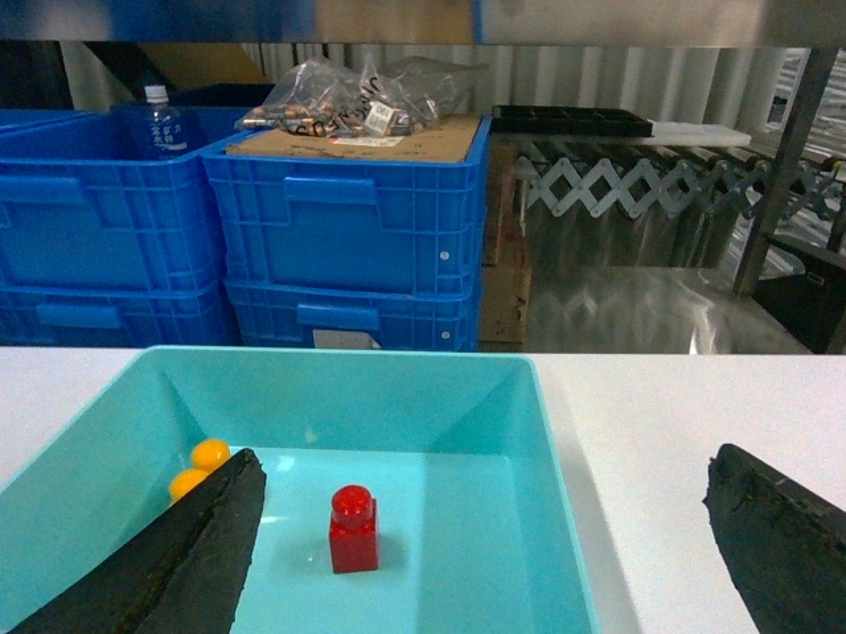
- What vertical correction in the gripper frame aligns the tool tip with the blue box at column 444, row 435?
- Down 23.5 cm
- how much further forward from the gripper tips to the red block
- 15.4 cm
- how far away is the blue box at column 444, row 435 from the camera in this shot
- 45.4 cm
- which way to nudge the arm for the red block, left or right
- Left
